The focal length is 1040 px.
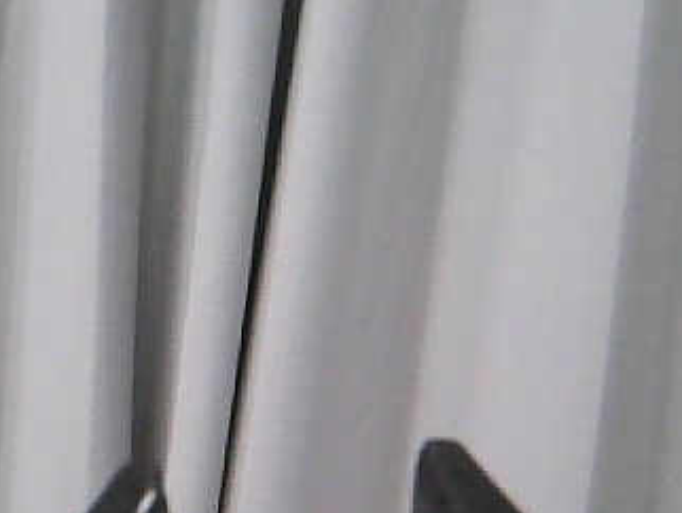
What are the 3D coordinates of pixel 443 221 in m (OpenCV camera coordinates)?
(0.067, -0.023, 0.685)

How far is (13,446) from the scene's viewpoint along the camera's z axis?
2.238ft

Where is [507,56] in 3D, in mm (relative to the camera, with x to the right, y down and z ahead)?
(103, -125, 657)

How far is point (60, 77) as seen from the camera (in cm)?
63.3

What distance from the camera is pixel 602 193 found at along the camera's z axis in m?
0.647

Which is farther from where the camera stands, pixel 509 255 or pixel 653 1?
pixel 509 255

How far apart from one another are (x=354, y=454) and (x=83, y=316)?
201 mm

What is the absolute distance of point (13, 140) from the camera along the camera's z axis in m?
0.667

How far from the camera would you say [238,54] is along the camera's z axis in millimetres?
628

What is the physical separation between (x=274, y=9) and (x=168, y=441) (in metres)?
0.283

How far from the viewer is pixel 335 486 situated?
2.280ft

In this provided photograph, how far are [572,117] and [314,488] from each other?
11.34 inches

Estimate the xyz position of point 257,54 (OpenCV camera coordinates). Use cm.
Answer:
(-5.1, -12.3, 63.3)

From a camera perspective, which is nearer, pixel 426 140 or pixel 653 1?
pixel 653 1

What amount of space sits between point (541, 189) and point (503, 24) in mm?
106

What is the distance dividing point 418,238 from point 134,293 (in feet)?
0.616

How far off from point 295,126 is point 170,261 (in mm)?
121

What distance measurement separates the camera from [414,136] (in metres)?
0.669

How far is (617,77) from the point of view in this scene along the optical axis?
0.635m

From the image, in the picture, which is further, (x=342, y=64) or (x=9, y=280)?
(x=9, y=280)

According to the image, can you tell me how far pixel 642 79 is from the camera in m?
0.635
